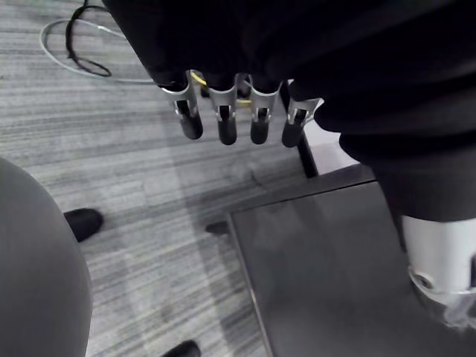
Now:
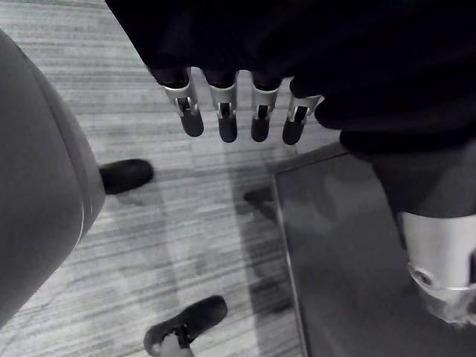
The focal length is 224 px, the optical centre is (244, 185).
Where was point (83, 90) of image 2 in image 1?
[14, 142]
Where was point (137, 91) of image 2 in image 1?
[77, 136]
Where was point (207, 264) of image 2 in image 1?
[174, 309]
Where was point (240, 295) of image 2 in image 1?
[213, 334]
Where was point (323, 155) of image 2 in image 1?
[266, 199]
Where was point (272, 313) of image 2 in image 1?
[248, 346]
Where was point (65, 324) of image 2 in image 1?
out of view
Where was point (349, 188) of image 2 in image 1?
[293, 231]
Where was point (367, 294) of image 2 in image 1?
[323, 330]
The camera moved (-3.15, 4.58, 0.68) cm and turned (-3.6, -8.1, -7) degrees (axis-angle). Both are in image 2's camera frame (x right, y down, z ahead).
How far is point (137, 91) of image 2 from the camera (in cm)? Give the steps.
Match in image 1: (77, 136)
Lens distortion: small
With the camera's turn undone = (77, 136) rotated by (3.6, 8.1, 7) degrees = (127, 109)
Shift in y = 109 - 91 = 18 px
Pixels from centre = 109 - 185 = -76 px
Depth = (focal length × move down - pixels from centre × move ahead) / shift = (224 × 4.58 - (-76) × 0.68) / 18 = (1025.92 - (-51.68)) / 18 = 1077.6 / 18 = 59.9 cm
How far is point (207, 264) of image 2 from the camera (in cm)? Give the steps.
Match in image 1: (174, 309)
Lens distortion: small
With the camera's turn undone = (174, 309) rotated by (3.6, 8.1, 7) degrees = (196, 280)
Shift in y = 280 - 264 = 16 px
Pixels from centre = 280 - 185 = 95 px
Depth = (focal length × move down - pixels from centre × move ahead) / shift = (224 × 4.58 - 95 × 0.68) / 16 = (1025.92 - 64.6) / 16 = 961.32 / 16 = 60.1 cm
